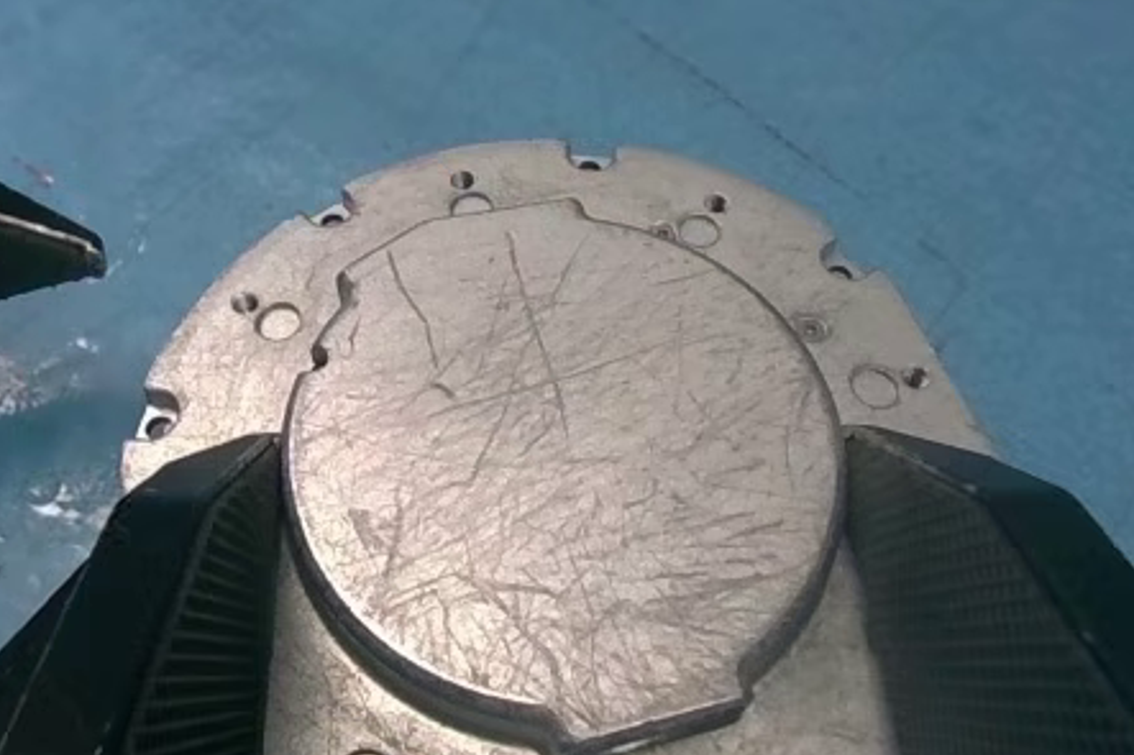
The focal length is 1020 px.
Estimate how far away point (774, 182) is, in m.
0.20
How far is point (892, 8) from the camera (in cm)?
22.8
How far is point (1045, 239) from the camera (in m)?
0.19
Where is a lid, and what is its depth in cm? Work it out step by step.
Location: (561, 474)
Edge pixels: (306, 375), (816, 588)
Span in the image = √((816 − 306)² + (588 − 375)²) = 553 px
Real span ≈ 5.4 cm
Depth = focal length × real span ÷ span in the image = 1020 × 5.4 ÷ 553 = 10.0 cm
